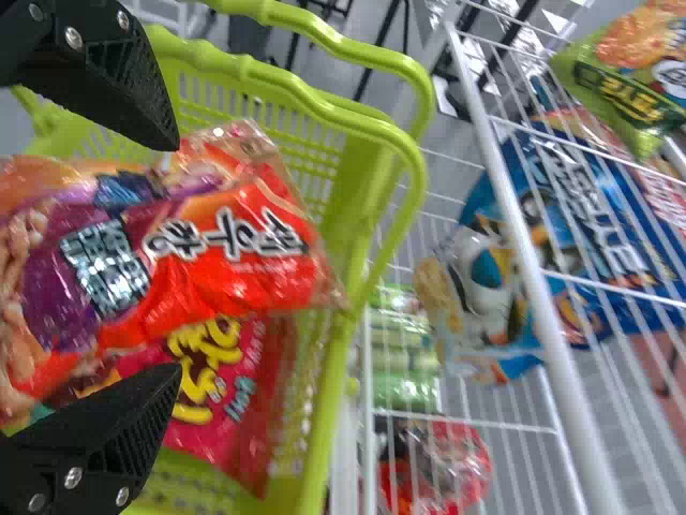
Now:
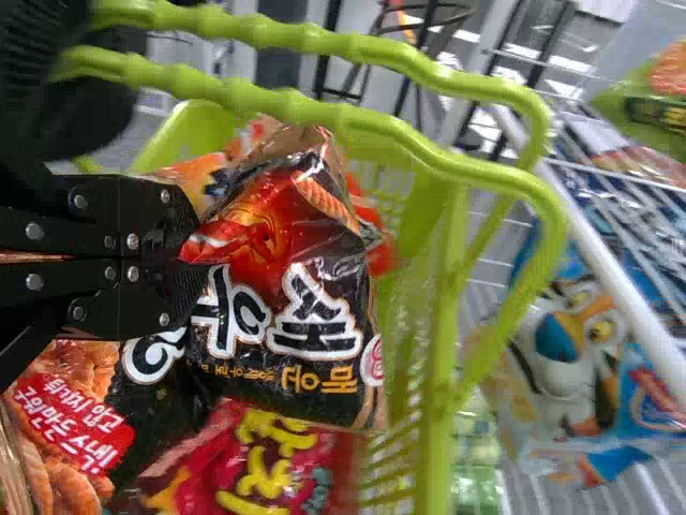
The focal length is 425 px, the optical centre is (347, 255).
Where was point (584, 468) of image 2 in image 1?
[495, 370]
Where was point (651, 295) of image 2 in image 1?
[564, 239]
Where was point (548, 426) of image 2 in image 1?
[470, 337]
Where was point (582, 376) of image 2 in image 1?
[501, 299]
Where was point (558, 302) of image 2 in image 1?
[494, 239]
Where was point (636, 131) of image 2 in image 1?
[580, 94]
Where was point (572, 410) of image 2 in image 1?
[490, 325]
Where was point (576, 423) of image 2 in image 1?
[491, 335]
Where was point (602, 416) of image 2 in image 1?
[511, 331]
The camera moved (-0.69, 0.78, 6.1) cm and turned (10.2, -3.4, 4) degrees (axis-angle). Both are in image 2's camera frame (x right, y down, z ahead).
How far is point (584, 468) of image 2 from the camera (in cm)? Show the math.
Same point in image 1: (495, 370)
Lens distortion: small
Without the rotation = (495, 370) rotated by (-10.2, 3.4, -4) degrees = (546, 447)
Shift in x = 546 - 584 = -38 px
Pixels from centre = 546 - 347 = 199 px
Depth = (focal length × move right - pixels from centre × move ahead) / shift = (425 × (-0.69) - 199 × 6.1) / (-38) = (-293.25 - 1213.9) / (-38) = -1507.15 / (-38) = 39.7 cm
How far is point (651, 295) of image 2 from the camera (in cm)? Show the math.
Same point in image 1: (564, 239)
Lens distortion: small
Without the rotation = (564, 239) rotated by (-10.2, 3.4, -4) degrees = (599, 299)
Shift in x = 599 - 651 = -52 px
Pixels from centre = 599 - 347 = 252 px
Depth = (focal length × move right - pixels from centre × move ahead) / shift = (425 × (-0.69) - 252 × 6.1) / (-52) = (-293.25 - 1537.2) / (-52) = -1830.45 / (-52) = 35.2 cm
